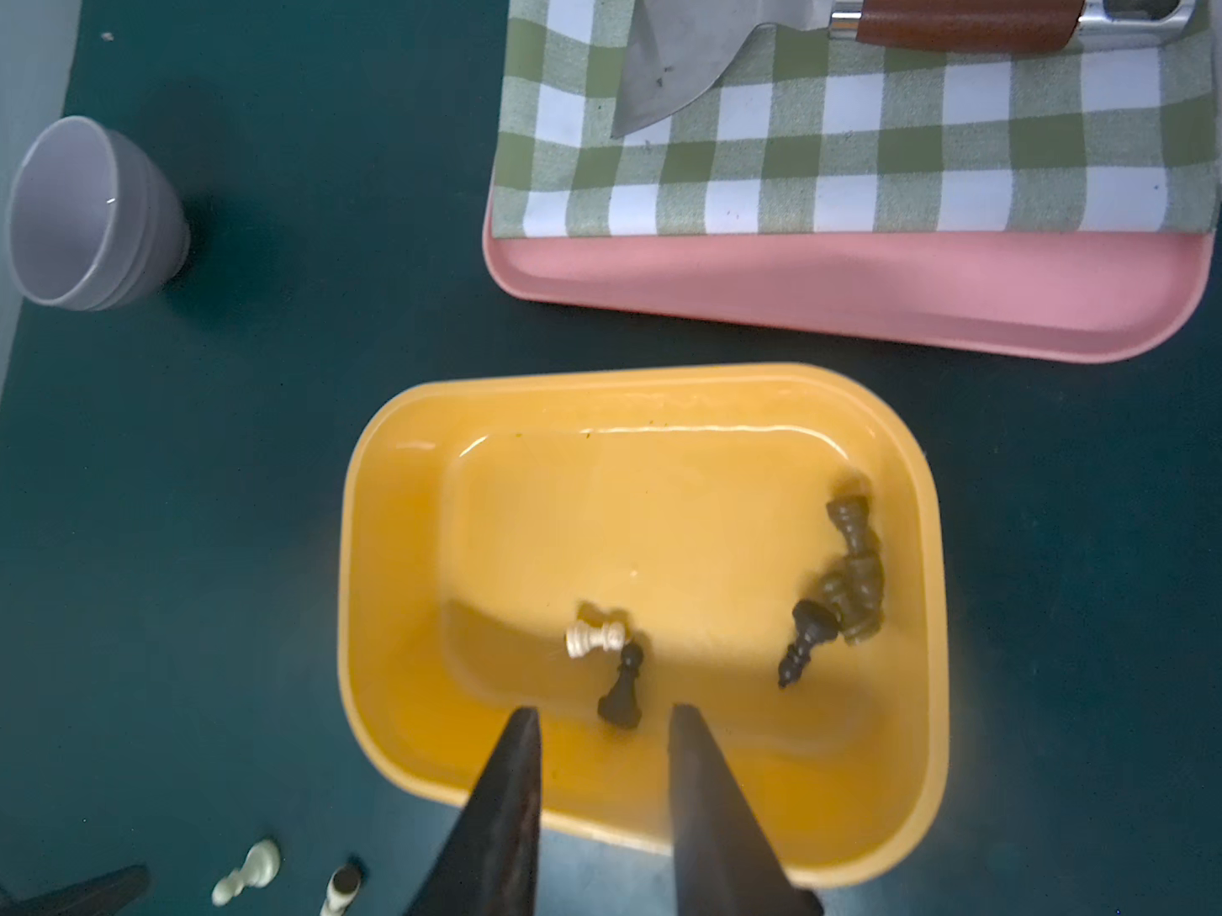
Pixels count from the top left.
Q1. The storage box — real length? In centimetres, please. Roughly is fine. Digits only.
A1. 24

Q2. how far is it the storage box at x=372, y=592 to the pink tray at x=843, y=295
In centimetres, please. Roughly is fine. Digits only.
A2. 26

